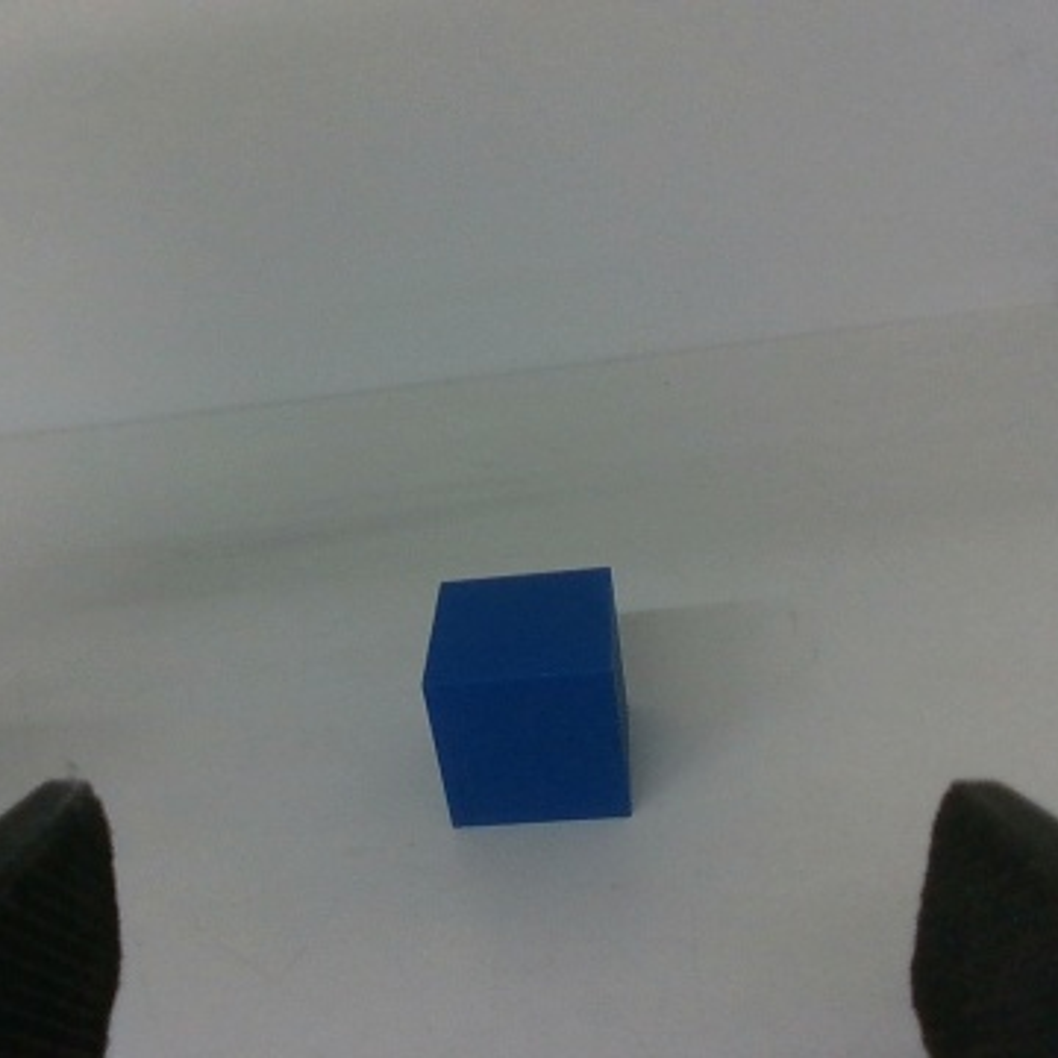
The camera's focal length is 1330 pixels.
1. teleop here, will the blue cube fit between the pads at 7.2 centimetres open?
yep
